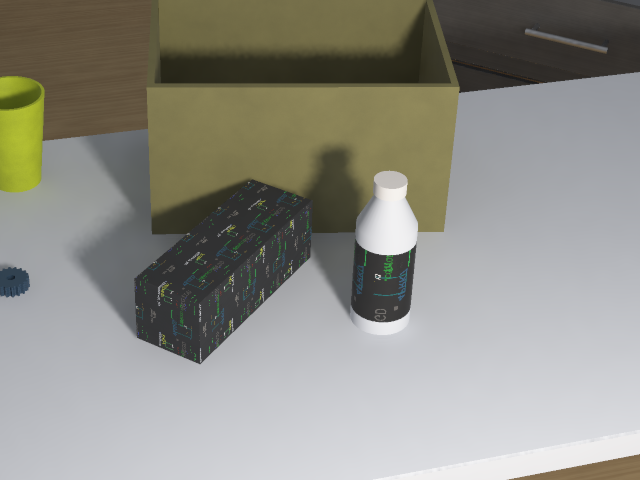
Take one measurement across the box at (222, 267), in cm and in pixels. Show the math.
Physical size: about 9.7 cm
Endpoints: (189, 233), (260, 305)
Apparent size = sqrt((260 - 189)^2 + (305 - 233)^2) = 101 px
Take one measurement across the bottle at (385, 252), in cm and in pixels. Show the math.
Physical size: about 5.5 cm
Endpoints: (354, 250), (415, 255)
Apparent size = sqrt((415 - 354)^2 + (255 - 250)^2) = 61 px
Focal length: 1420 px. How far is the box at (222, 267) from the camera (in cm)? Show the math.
Distance = focal length * physical size / apparent size = 1420 * 9.7 / 101 = 136.4 cm
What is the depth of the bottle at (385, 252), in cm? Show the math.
Distance = focal length * physical size / apparent size = 1420 * 5.5 / 61 = 128.0 cm
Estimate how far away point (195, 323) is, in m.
1.250
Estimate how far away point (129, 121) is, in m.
3.012
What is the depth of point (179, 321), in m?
1.260
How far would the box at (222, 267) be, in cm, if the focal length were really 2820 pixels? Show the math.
Distance = focal length * physical size / apparent size = 2820 * 9.7 / 101 = 270.8 cm
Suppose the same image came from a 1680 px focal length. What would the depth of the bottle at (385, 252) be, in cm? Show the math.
Distance = focal length * physical size / apparent size = 1680 * 5.5 / 61 = 151.5 cm
